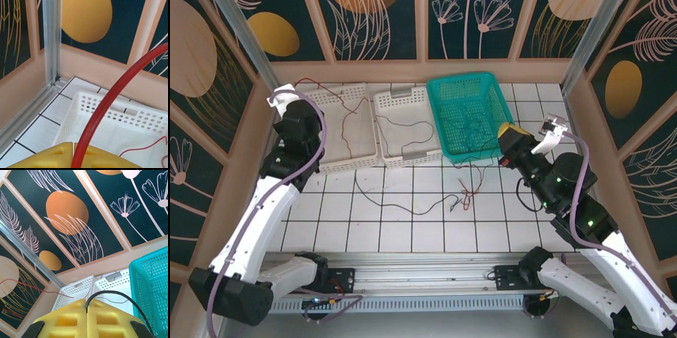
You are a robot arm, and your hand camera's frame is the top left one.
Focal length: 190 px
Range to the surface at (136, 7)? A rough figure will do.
45 cm.
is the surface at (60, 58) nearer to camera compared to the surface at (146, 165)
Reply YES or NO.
NO.
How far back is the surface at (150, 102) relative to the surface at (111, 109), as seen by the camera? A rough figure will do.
8 cm.
